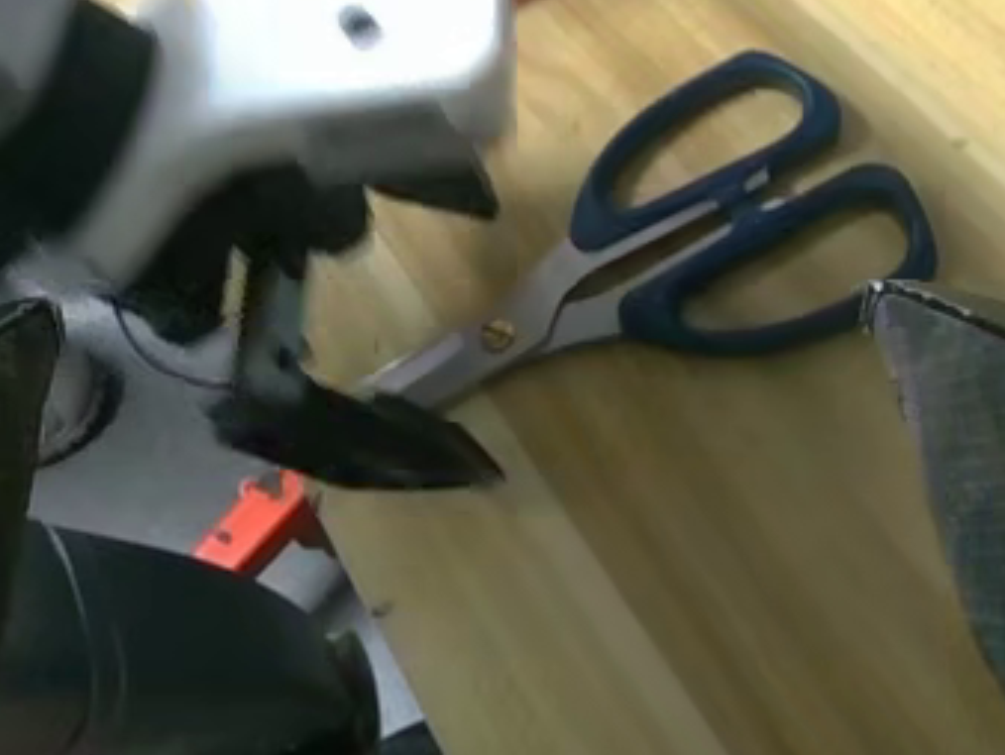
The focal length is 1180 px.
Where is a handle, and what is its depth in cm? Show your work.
Position in the image: (602, 218)
Edges: (572, 227), (816, 80)
Size in the image = √((816 − 572)² + (227 − 80)²) = 285 px
Physical size ≈ 7.6 cm
Depth = focal length × physical size ÷ size in the image = 1180 × 7.6 ÷ 285 = 31.5 cm
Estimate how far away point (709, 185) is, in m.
0.308
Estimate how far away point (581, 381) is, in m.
0.301
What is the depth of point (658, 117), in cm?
32.5
